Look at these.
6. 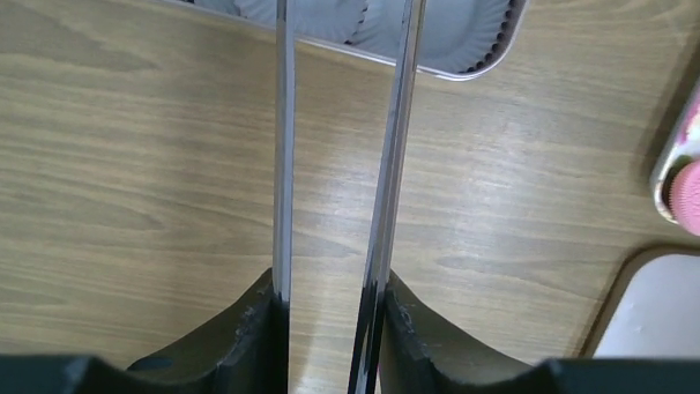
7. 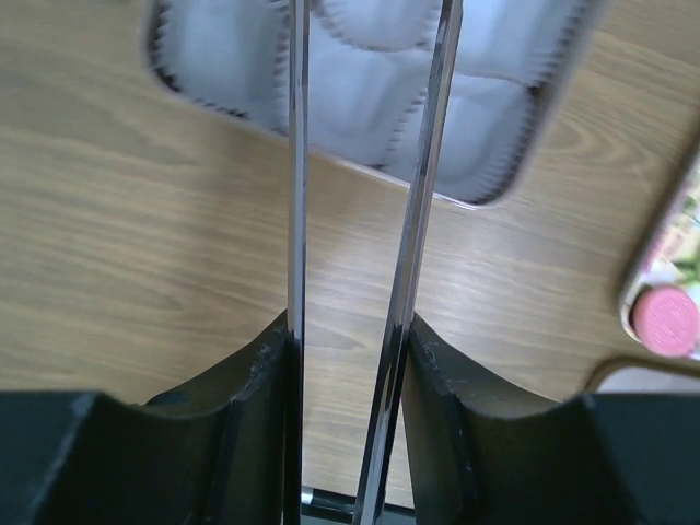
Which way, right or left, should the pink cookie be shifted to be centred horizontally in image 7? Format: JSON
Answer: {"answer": "left"}
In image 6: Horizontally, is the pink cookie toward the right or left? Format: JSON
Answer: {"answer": "right"}
